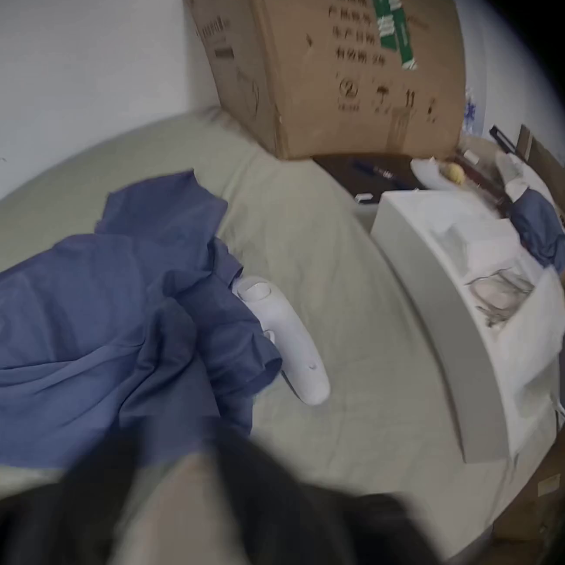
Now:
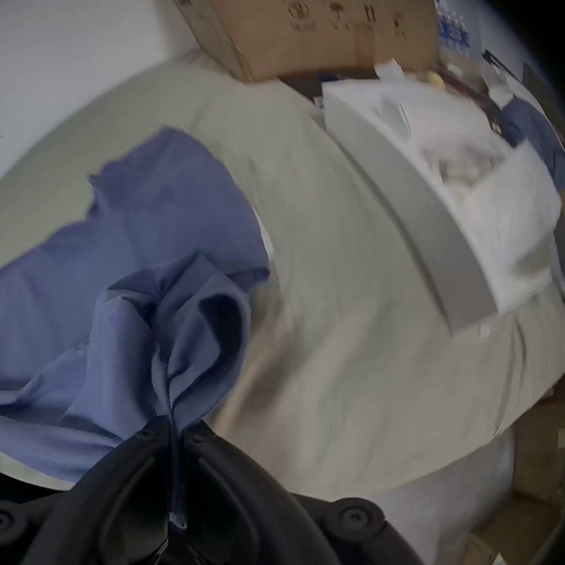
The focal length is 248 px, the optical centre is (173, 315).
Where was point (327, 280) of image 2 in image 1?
[372, 422]
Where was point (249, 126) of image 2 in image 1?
[291, 215]
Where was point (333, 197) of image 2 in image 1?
[382, 324]
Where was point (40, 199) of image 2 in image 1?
[35, 248]
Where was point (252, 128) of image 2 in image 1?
[294, 218]
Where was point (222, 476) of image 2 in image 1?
on the gripper
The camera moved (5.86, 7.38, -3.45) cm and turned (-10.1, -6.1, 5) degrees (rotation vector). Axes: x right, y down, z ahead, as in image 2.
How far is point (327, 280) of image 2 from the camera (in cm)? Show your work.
In image 1: (372, 422)
Lens distortion: too large to triangulate
Depth by eye ≈ 17.4 cm
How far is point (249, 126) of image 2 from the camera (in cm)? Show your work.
In image 1: (291, 215)
Lens distortion: too large to triangulate
Depth by eye ≈ 26.8 cm
